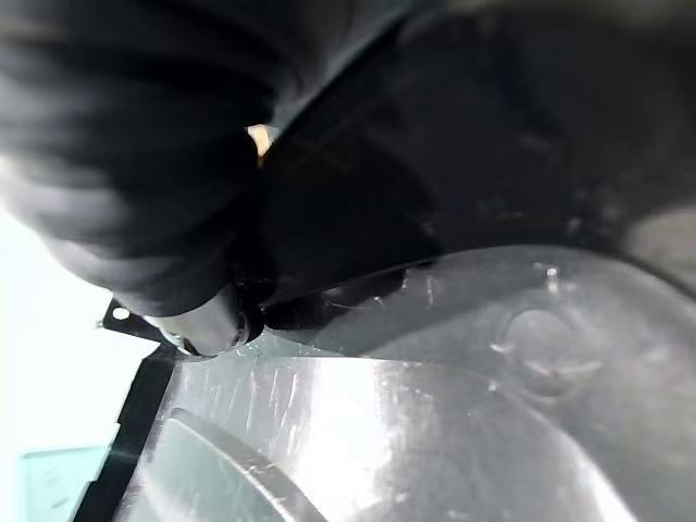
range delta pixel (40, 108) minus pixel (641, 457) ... -2.1 cm
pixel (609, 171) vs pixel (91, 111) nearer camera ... pixel (91, 111)
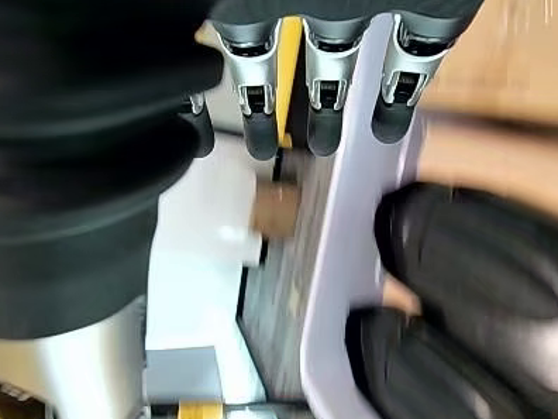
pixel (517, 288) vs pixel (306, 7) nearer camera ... pixel (306, 7)
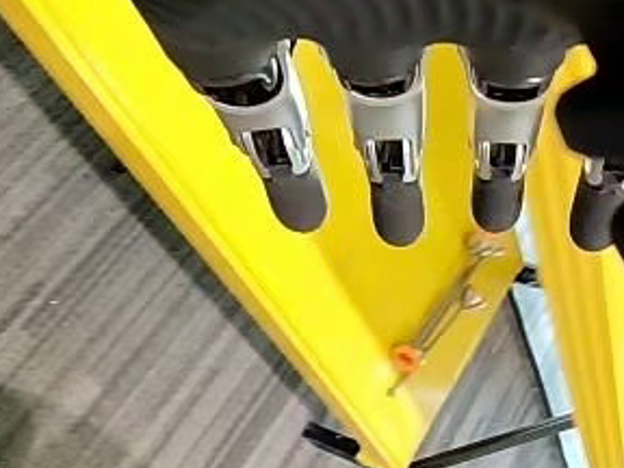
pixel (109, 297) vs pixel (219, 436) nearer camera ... pixel (109, 297)
